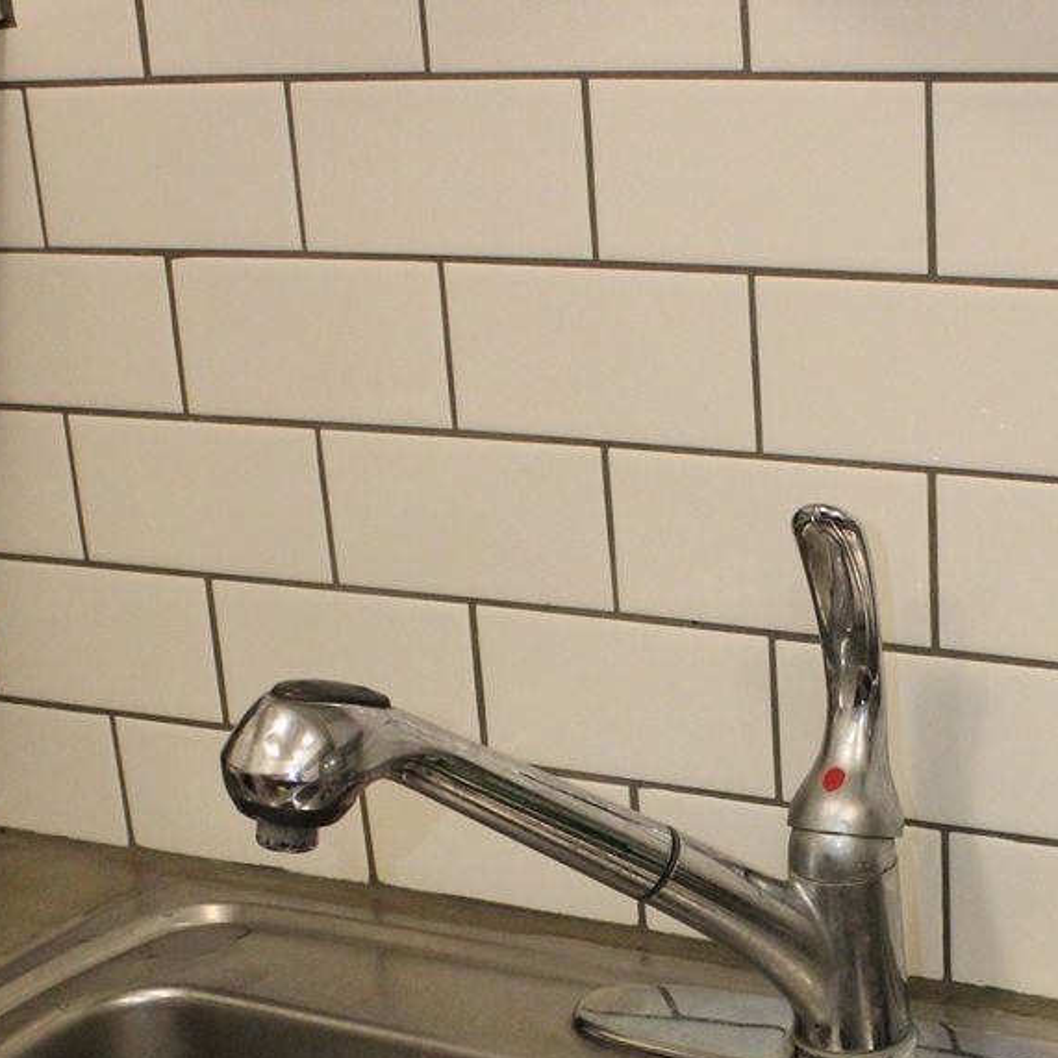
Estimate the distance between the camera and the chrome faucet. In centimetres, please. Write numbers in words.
one hundred fifty-one centimetres

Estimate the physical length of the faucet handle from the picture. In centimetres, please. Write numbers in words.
twelve centimetres

